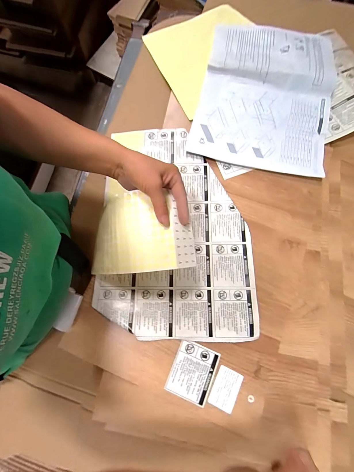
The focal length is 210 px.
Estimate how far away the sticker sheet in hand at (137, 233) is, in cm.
34.2
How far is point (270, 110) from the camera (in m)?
0.455
